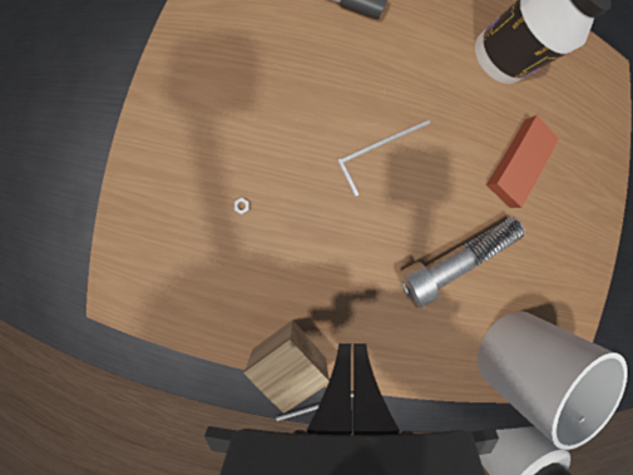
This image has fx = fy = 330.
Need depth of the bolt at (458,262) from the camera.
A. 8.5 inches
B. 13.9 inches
A

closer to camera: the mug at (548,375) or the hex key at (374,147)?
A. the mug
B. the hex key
A

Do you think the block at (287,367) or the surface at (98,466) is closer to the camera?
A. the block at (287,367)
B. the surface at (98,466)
A

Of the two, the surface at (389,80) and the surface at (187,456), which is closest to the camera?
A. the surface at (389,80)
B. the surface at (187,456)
A

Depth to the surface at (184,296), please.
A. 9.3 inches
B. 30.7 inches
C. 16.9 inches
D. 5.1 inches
A

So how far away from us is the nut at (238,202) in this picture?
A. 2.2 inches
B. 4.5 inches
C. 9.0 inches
C

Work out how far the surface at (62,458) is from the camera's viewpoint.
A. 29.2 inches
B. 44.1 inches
B

